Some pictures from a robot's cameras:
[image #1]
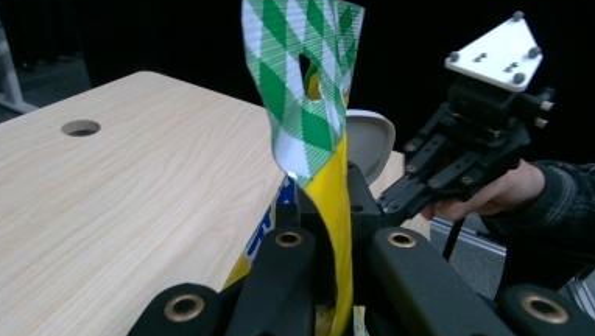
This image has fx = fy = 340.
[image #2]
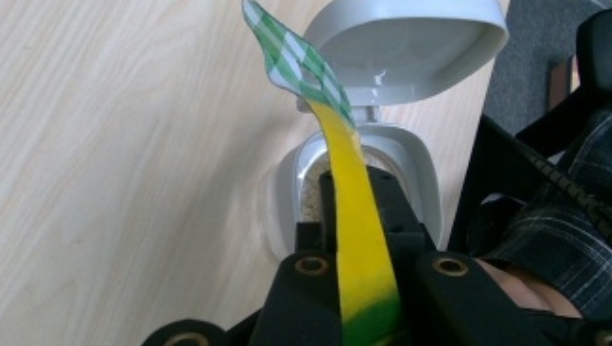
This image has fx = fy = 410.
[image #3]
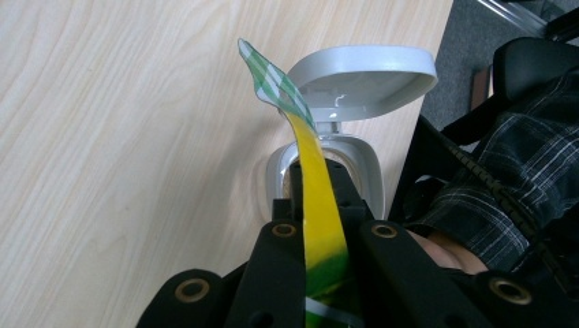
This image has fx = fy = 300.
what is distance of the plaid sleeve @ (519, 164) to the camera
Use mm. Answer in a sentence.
The estimated depth of the plaid sleeve @ (519, 164) from the camera is 279 mm.

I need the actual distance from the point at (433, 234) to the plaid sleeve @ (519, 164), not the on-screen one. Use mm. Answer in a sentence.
The distance separating the point at (433, 234) and the plaid sleeve @ (519, 164) is roughly 105 mm.

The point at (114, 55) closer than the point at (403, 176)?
Yes.

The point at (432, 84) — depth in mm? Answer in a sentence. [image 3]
The range from the camera to the point at (432, 84) is 140 mm.

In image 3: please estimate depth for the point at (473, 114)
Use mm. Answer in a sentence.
From the lens, the point at (473, 114) is about 497 mm away.

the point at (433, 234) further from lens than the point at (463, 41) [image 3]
No.

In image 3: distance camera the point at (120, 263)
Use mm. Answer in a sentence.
The camera depth at the point at (120, 263) is 255 mm.

